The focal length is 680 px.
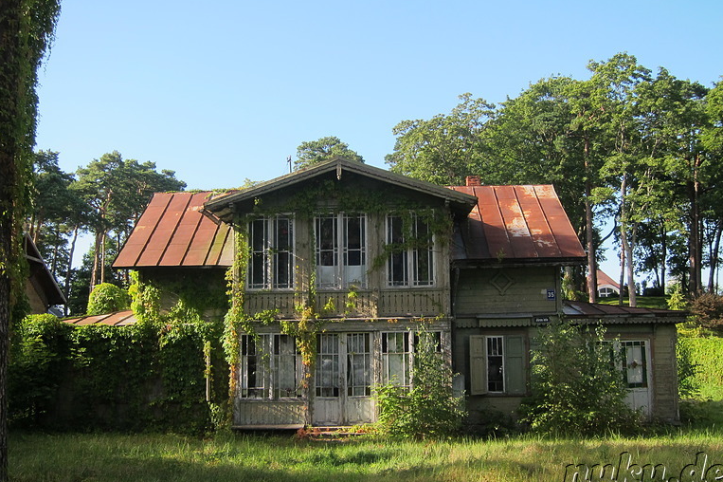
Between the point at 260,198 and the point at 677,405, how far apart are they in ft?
41.6

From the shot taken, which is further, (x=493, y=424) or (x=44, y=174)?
(x=44, y=174)

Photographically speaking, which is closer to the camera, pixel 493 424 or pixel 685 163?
pixel 493 424

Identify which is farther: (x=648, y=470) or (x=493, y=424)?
(x=493, y=424)

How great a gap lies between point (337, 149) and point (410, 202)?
143 feet

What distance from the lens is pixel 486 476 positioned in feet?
38.6

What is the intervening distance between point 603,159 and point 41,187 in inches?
1390

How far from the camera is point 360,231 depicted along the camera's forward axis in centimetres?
1819

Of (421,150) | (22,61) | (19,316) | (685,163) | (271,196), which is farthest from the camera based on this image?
(421,150)

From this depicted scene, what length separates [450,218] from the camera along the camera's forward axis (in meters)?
18.2

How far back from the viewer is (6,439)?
11535 millimetres

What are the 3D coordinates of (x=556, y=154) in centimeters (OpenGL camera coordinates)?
(1294, 575, -4504)

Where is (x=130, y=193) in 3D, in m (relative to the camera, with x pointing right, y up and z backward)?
(-18.23, 3.78, -53.26)

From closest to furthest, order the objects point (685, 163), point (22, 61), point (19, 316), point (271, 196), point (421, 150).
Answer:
point (22, 61) < point (19, 316) < point (271, 196) < point (685, 163) < point (421, 150)

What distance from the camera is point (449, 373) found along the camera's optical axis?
17189mm

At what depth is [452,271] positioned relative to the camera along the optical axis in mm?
18949

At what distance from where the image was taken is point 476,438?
17123 mm

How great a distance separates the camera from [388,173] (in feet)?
57.9

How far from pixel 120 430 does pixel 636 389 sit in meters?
14.3

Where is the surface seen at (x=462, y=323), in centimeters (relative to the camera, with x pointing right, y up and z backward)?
(283, -229, -1896)

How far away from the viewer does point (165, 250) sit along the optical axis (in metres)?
19.5

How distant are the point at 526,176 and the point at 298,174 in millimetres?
29475

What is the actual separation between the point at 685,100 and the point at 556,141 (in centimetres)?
849
